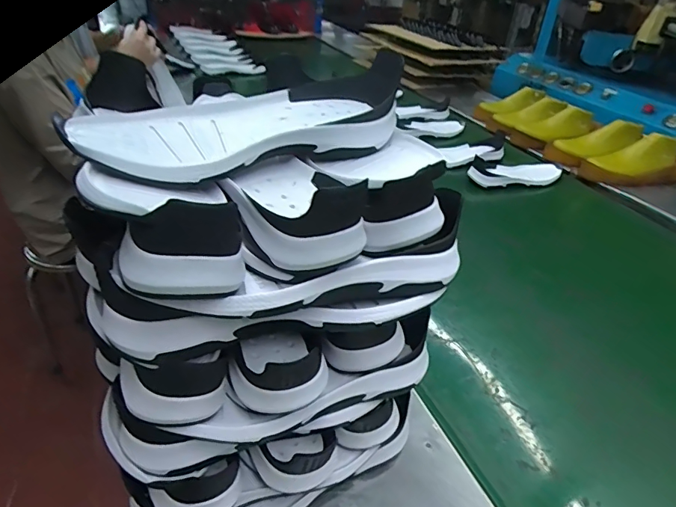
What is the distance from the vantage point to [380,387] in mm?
402

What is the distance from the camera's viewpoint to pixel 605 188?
3.837 ft

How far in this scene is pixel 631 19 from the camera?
1969 millimetres

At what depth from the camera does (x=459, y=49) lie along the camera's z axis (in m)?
1.774

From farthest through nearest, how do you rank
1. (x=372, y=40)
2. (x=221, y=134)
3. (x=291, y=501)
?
(x=372, y=40), (x=291, y=501), (x=221, y=134)

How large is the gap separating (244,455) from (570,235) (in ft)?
3.803

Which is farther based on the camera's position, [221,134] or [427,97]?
[427,97]

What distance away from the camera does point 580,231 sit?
128.9 cm

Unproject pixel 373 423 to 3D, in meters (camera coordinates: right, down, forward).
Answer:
(0.034, 0.161, 0.429)

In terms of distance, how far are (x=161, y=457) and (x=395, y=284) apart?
0.227m

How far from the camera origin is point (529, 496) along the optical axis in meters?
0.493

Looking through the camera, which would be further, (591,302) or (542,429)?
(591,302)

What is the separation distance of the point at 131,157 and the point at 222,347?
14.9cm

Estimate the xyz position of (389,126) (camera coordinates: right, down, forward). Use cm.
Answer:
(4.6, -11.2, 39.8)

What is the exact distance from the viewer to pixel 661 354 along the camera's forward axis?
0.757 m

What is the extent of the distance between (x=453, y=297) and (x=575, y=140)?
792 millimetres

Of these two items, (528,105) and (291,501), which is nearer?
(291,501)

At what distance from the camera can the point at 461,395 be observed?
601 mm

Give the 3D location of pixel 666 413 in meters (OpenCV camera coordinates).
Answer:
(0.465, 0.226, 0.641)

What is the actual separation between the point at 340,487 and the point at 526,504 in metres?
0.200

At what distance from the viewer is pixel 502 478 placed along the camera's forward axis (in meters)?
0.506

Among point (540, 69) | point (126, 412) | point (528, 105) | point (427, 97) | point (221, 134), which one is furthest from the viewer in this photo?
point (540, 69)

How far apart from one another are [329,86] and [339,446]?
34.2 cm
